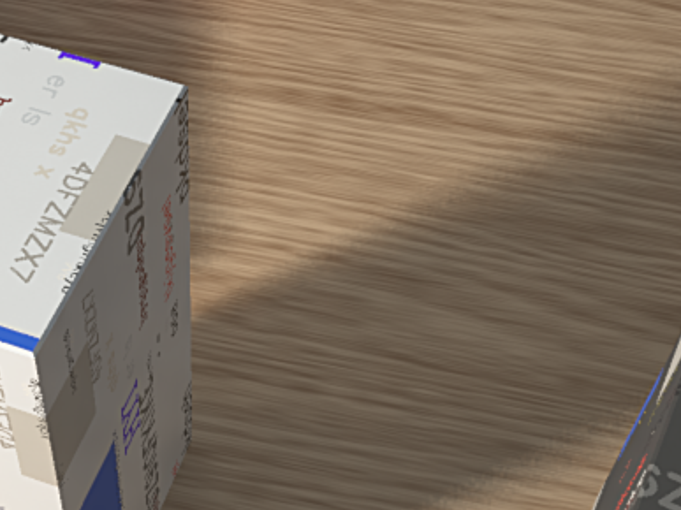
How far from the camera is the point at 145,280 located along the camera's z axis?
0.32m

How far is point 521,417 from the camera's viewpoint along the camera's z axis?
45.3 centimetres

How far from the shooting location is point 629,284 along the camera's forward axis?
1.624 ft

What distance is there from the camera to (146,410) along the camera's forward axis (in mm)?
360

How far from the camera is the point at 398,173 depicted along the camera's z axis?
1.710 ft

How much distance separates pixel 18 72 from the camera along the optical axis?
0.30m
